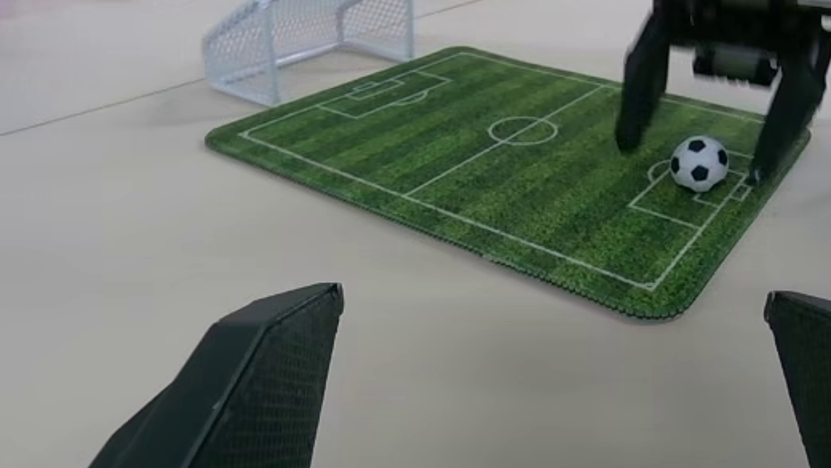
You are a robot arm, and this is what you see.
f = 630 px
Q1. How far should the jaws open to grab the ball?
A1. 0.022 metres

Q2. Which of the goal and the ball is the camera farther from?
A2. the goal

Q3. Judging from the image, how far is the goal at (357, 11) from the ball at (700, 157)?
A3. 0.258 metres

